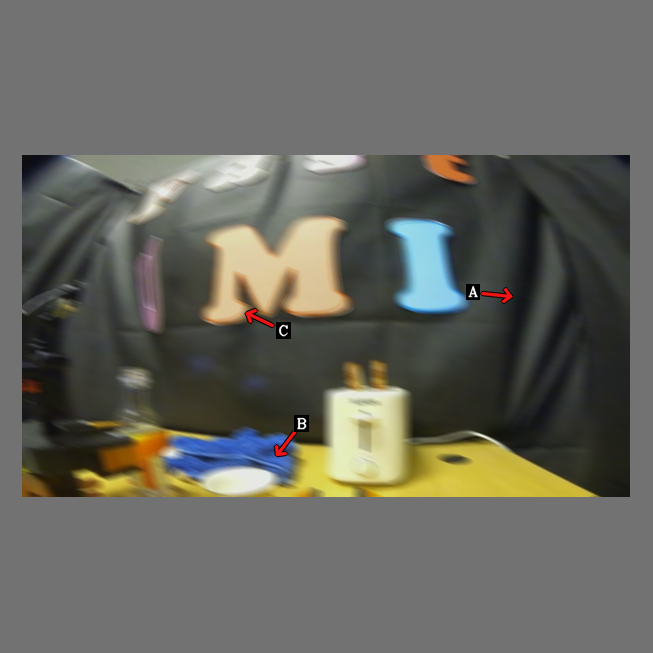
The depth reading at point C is 65.2 cm.
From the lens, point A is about 54.7 cm away.
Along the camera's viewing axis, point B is 40.8 cm out.
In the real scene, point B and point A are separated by 68.3 cm, point to point.
